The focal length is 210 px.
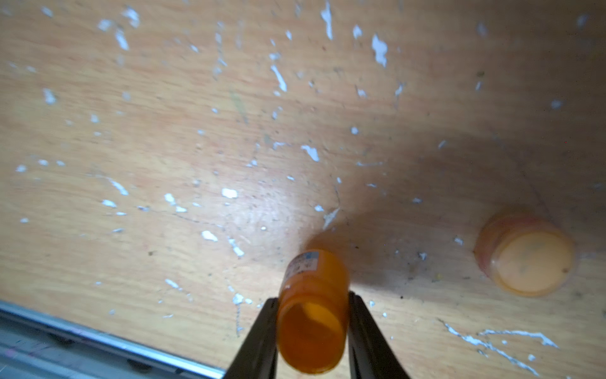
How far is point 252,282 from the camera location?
0.418 feet

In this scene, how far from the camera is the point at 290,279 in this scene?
89mm

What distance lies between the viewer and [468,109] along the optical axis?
3.55 inches

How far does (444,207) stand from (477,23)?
0.071 m

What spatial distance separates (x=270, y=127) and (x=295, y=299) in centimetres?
7.2

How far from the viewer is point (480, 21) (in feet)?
0.270

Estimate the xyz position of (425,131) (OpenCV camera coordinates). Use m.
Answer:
(0.053, -0.023, 0.095)

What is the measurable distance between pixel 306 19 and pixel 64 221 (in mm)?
186

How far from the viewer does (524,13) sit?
0.262 feet

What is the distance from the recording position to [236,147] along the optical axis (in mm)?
109

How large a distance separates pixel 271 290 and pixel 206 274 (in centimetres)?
4.2

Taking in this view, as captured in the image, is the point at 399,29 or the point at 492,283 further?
the point at 492,283

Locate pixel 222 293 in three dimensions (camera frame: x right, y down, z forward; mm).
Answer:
(-53, 62, 133)

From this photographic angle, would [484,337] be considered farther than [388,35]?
Yes

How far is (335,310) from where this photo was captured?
0.257 ft

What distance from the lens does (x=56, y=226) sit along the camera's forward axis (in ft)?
0.458

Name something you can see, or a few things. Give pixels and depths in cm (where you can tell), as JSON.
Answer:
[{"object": "pale orange lid", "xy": [524, 259], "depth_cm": 9.2}, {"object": "open orange paint jar", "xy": [313, 308], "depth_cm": 7.8}, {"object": "metal rail", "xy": [98, 338]}]
